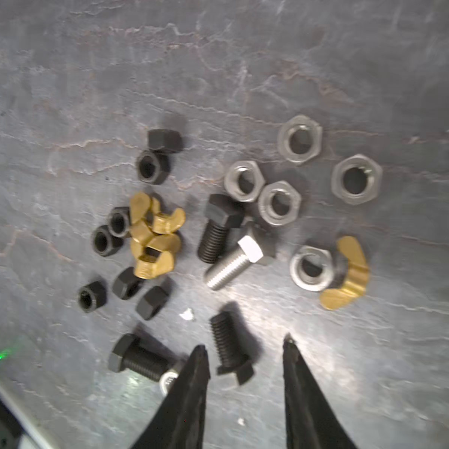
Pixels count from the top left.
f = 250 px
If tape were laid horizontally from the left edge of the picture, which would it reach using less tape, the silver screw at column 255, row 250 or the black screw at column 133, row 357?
the black screw
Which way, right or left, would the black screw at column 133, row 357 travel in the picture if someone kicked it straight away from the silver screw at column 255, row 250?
left
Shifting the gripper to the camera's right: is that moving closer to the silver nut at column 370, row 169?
yes
